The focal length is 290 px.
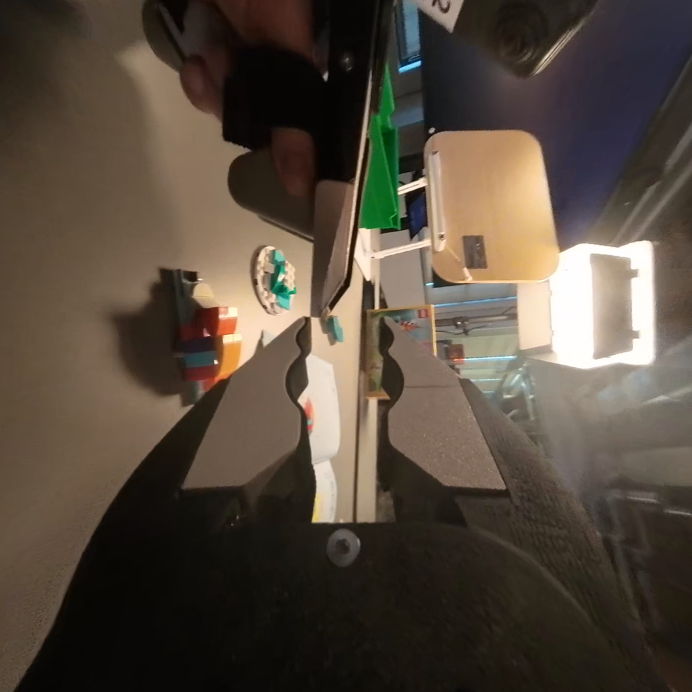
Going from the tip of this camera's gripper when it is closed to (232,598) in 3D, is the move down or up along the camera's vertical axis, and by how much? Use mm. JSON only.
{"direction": "down", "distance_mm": 52}

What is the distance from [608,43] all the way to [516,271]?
1.27 m

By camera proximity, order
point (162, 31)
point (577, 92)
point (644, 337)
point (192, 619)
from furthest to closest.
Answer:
point (577, 92)
point (644, 337)
point (162, 31)
point (192, 619)

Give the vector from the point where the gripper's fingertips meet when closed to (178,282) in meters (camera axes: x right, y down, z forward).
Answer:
(-0.097, -0.023, 0.015)

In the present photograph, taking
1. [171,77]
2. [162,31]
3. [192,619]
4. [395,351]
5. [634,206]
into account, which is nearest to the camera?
[192,619]

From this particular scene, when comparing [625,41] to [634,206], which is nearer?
[625,41]

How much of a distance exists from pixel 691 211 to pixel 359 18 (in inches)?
155.16

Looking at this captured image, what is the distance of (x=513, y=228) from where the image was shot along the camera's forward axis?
560mm

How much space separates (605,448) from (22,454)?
5074 millimetres

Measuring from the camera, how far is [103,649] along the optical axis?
4.0 centimetres

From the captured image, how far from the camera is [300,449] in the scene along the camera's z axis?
0.238 feet

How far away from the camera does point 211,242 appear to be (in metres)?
0.20

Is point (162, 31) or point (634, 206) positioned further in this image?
point (634, 206)

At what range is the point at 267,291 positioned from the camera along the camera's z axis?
256 millimetres

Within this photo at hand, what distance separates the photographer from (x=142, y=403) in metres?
0.15

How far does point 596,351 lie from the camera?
48.8 cm

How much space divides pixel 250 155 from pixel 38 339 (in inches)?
4.42

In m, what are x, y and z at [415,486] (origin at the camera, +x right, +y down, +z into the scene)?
(0.016, 0.033, 0.068)

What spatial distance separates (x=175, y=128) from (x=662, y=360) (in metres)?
3.69

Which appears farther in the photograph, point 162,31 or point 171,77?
point 171,77

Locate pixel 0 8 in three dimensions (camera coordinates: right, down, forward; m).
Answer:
(-0.126, -0.123, 0.106)

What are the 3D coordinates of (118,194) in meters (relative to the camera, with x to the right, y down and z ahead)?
(-0.112, -0.074, 0.142)

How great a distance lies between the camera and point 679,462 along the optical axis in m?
2.52

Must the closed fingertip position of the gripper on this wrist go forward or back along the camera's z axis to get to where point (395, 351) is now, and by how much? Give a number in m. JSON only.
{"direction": "back", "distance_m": 0.045}

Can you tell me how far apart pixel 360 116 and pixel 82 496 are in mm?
186

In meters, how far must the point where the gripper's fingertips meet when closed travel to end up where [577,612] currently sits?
0.13

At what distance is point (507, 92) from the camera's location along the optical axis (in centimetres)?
120.9
